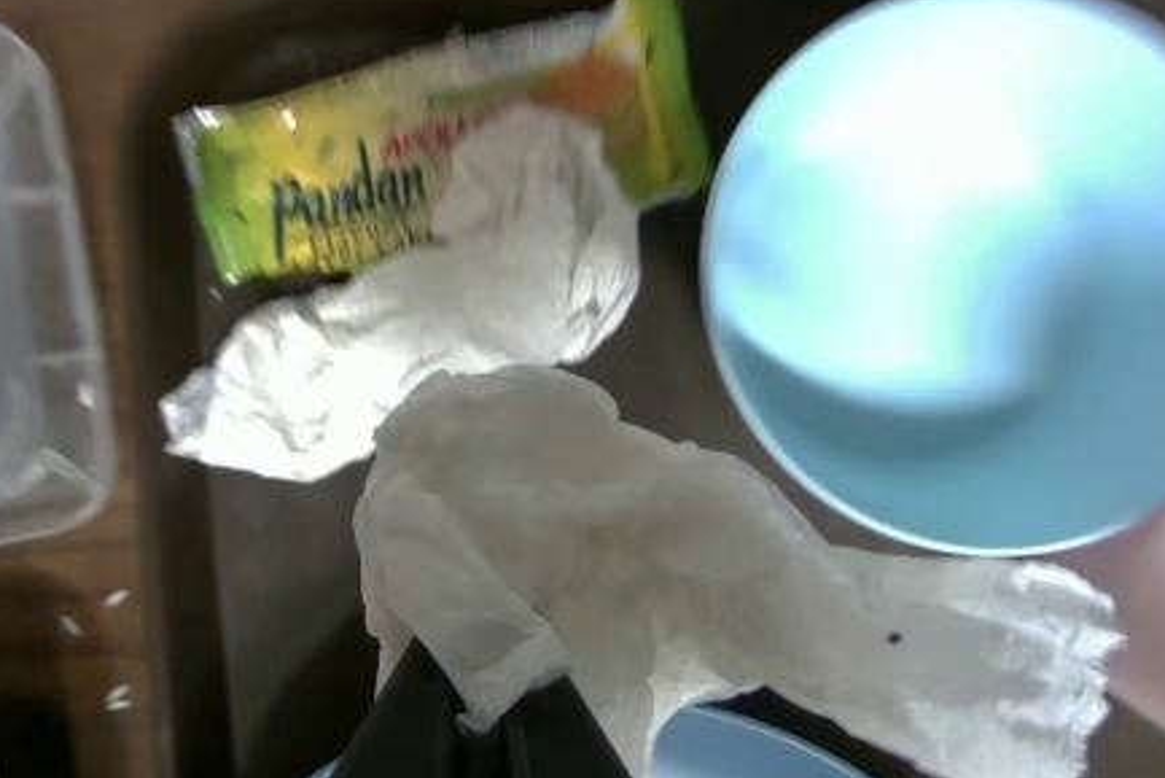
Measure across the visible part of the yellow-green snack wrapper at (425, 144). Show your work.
True size ≈ 12.8 cm
Edges: (198, 206), (684, 75)
Size in pixels = √((684 - 198)² + (206 - 75)²) = 503 px
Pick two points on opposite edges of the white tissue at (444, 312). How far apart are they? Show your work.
True size ≈ 11.7 cm
Edges: (249, 470), (615, 175)
Size in pixels = √((615 - 249)² + (470 - 175)²) = 470 px
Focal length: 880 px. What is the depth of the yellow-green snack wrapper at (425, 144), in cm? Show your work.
Depth = focal length · true size / size in pixels = 880 · 12.8 / 503 = 22.4 cm
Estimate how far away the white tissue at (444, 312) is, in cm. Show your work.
Depth = focal length · true size / size in pixels = 880 · 11.7 / 470 = 21.9 cm
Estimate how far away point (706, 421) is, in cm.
23.2
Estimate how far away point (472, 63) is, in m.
0.227
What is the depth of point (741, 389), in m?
0.181
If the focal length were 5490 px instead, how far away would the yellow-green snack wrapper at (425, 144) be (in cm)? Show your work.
Depth = focal length · true size / size in pixels = 5490 · 12.8 / 503 = 139.7 cm
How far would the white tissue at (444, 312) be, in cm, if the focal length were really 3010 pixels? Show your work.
Depth = focal length · true size / size in pixels = 3010 · 11.7 / 470 = 74.9 cm
